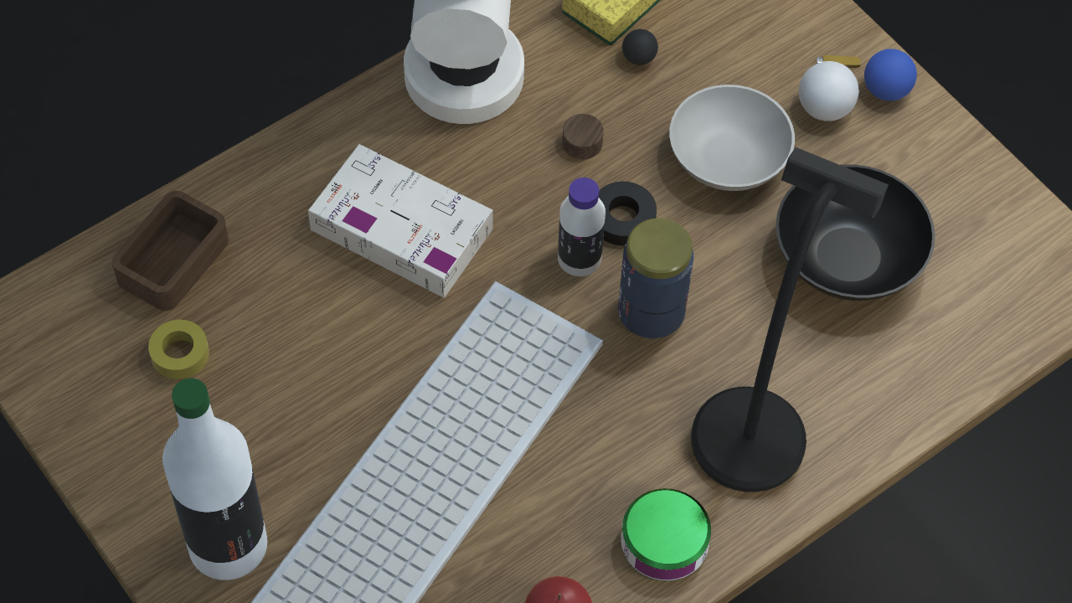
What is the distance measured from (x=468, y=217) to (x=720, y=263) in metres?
0.268

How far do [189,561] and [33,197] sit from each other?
120.0 cm

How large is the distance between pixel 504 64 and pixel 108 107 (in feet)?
3.485

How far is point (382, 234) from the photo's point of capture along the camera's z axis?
218.2cm

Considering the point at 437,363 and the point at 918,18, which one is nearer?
the point at 437,363

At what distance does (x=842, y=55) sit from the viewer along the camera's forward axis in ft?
7.746

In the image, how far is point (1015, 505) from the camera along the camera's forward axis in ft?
9.378

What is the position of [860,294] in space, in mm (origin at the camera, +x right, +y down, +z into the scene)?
(335, -7, 2184)

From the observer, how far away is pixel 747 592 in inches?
109.67

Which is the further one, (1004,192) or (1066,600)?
(1066,600)

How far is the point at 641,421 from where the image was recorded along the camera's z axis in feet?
6.948

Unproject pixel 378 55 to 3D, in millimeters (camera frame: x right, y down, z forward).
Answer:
(-241, -375, 3234)

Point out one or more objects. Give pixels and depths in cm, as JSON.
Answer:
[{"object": "box", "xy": [401, 220], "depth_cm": 219.1}, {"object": "can", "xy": [666, 534], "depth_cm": 201.6}]

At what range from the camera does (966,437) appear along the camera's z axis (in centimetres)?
291.1

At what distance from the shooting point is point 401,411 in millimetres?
2103

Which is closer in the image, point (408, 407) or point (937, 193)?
point (408, 407)

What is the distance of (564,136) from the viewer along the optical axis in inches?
89.29

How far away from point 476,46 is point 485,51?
1.2 cm
